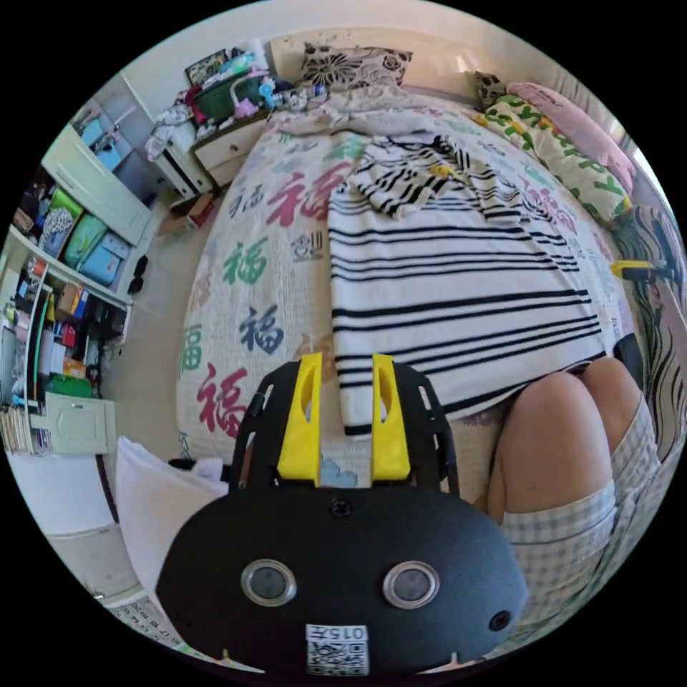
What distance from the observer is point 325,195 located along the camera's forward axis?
34.6cm

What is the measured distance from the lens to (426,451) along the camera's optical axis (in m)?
0.065

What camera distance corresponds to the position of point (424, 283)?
27.9cm

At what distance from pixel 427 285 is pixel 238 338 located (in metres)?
0.312

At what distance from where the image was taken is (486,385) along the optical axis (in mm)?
244

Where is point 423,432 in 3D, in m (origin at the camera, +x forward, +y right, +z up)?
(0.072, 0.031, -0.033)

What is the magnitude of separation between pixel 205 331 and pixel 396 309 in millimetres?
339

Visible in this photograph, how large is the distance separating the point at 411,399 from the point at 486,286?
0.973 feet

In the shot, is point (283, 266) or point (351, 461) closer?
point (351, 461)

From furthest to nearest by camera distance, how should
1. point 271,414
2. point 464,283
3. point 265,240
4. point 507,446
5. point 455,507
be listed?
1. point 265,240
2. point 464,283
3. point 507,446
4. point 271,414
5. point 455,507

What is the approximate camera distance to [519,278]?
10.30 inches

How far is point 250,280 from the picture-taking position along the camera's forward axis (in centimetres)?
32.8

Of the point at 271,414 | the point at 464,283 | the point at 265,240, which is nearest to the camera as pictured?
the point at 271,414

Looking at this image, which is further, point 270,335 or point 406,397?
point 270,335

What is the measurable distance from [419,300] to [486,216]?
268 mm

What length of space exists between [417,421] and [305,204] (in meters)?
0.446

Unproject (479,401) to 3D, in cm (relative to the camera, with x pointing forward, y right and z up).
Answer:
(24.1, 18.8, -7.2)

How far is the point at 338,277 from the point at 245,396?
229 millimetres

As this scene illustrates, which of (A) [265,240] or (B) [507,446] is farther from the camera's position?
(A) [265,240]

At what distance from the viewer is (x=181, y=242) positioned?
1044 millimetres

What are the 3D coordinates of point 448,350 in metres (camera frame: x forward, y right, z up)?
(0.258, 0.143, -0.001)

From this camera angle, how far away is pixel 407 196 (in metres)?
0.321

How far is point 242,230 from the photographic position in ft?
1.187
